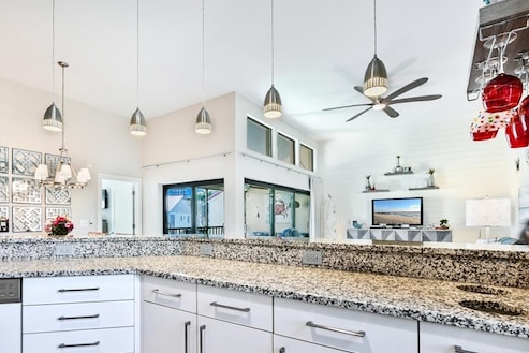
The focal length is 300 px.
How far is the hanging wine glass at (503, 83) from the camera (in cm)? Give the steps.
Edges: (505, 42), (490, 113)
Physical size ≈ 23.0 cm
Size in pixels = √((505 − 490)² + (113 − 42)²) = 73 px
Distance from the camera = focal length × physical size ÷ size in pixels = 300 × 23.0 ÷ 73 = 94.5 cm
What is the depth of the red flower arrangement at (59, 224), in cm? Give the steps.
Edges: (45, 226), (74, 226)
Physical size ≈ 23.8 cm
Size in pixels = 74 − 45 = 29 px
Distance from the camera = focal length × physical size ÷ size in pixels = 300 × 23.8 ÷ 29 = 246.2 cm
